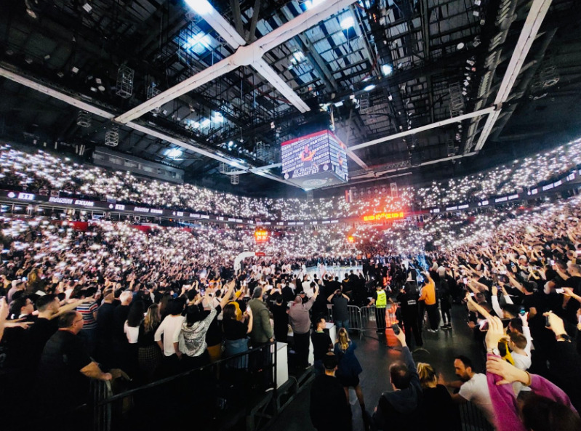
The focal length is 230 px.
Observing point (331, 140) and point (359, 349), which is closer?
point (359, 349)

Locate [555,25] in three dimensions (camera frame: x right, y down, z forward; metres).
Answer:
(5.10, -3.66, 4.52)

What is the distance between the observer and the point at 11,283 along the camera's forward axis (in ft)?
19.3

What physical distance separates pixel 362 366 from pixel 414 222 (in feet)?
57.3

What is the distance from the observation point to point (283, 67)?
7.63 metres

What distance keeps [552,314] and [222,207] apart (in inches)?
657

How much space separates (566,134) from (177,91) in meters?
15.0

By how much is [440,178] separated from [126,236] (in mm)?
20259

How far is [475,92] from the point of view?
6.14m

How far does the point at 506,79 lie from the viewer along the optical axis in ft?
17.7

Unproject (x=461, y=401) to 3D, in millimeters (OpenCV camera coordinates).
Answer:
(1483, 1616, 2035)

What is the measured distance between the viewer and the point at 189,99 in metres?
7.99

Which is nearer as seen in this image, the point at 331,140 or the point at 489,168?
the point at 331,140

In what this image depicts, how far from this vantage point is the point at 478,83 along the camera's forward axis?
18.8 feet

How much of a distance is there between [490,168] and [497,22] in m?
12.8

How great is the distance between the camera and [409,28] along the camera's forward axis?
5395mm

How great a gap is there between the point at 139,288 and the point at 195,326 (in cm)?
481

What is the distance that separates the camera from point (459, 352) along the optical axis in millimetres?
4508

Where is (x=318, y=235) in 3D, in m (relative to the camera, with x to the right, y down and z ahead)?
(2.64, 1.88, 22.41)

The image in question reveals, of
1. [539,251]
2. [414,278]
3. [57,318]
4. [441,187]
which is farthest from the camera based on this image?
[441,187]

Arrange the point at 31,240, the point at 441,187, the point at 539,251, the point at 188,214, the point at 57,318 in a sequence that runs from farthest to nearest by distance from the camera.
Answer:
1. the point at 441,187
2. the point at 188,214
3. the point at 31,240
4. the point at 539,251
5. the point at 57,318

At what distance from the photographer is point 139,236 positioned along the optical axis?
44.8ft
